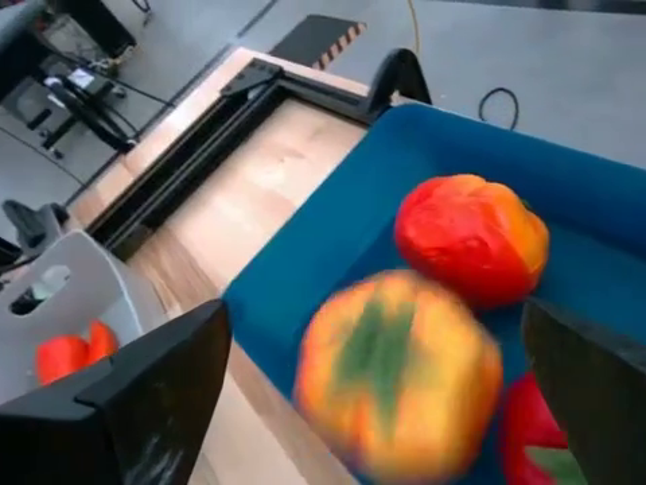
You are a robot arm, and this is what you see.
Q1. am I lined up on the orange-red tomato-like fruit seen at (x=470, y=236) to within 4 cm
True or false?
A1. False.

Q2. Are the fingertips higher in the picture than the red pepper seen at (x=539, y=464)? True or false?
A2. True.

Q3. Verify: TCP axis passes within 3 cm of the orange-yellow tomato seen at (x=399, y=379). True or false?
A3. False.

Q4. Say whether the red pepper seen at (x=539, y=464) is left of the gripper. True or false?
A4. False.

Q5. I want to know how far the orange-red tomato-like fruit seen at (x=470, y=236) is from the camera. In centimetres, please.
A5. 21.7

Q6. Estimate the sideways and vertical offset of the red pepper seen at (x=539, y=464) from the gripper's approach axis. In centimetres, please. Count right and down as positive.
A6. 6.3, 7.5

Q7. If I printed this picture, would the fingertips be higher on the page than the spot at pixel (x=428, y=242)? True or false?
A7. False.

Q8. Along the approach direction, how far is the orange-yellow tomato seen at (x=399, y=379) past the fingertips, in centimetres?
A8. 5.8

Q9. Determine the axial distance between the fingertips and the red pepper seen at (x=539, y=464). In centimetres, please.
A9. 2.6

